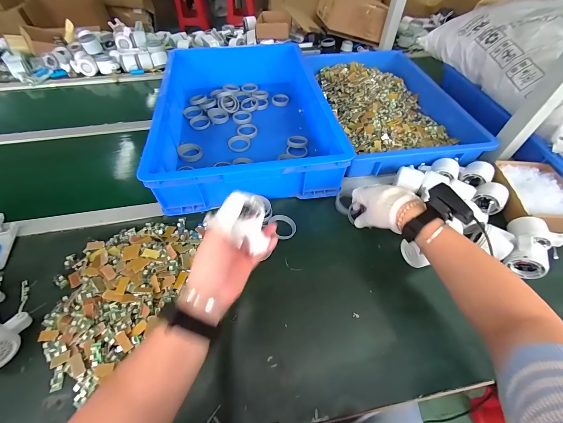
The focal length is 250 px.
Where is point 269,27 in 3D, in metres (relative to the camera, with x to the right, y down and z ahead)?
(-0.052, -0.779, 1.076)

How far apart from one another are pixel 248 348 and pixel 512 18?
108.3 centimetres

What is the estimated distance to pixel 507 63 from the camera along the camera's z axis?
0.668 metres

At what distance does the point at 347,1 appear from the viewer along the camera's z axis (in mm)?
1073

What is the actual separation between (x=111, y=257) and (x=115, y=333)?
145mm

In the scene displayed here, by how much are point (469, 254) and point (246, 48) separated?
91.8 centimetres

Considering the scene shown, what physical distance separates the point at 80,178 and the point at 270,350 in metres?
0.719

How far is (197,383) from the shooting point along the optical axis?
1.251ft

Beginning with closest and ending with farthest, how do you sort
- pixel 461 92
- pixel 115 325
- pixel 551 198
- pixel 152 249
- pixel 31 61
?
pixel 115 325 < pixel 152 249 < pixel 551 198 < pixel 461 92 < pixel 31 61

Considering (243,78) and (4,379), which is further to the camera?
(243,78)

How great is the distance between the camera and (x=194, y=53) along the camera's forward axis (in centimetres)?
85.6

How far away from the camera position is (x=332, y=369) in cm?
39.5

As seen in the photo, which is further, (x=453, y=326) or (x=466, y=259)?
(x=453, y=326)

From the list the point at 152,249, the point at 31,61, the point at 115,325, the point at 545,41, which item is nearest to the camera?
the point at 115,325

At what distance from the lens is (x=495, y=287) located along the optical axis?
335mm

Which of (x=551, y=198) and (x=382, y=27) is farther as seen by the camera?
(x=382, y=27)

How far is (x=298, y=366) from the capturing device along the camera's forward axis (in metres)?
0.390

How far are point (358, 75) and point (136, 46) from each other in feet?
3.025

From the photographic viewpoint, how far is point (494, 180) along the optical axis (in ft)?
1.918

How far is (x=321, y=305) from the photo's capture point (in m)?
0.454

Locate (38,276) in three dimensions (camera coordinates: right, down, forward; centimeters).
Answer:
(-44.9, 12.0, 46.8)

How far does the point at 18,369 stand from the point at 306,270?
1.553 feet

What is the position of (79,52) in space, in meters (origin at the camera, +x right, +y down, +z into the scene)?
(-0.862, -0.678, 1.079)
